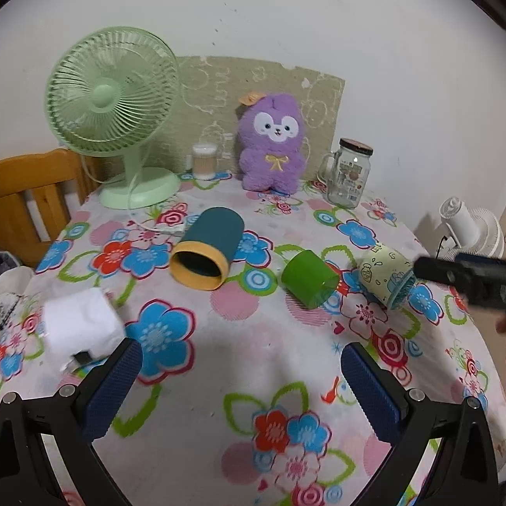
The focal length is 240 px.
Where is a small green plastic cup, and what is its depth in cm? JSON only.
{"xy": [310, 283], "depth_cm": 24.0}
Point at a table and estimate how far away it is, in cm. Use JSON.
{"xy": [238, 350], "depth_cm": 22.2}
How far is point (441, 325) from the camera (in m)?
0.25
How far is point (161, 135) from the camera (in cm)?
46.2
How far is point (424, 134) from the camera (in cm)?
46.0
